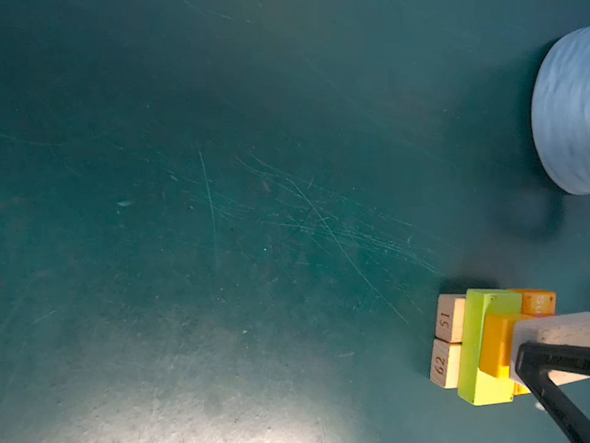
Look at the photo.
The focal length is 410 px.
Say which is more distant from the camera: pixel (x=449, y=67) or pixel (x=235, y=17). pixel (x=449, y=67)
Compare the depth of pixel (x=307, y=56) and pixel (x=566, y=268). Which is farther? pixel (x=566, y=268)
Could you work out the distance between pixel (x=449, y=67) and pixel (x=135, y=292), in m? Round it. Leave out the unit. 0.20
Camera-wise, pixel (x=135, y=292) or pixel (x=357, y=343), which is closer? pixel (x=135, y=292)
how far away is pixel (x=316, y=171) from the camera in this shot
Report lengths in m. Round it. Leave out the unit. 0.21
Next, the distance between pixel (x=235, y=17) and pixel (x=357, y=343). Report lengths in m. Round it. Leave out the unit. 0.17
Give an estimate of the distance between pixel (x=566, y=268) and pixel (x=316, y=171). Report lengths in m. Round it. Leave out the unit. 0.20
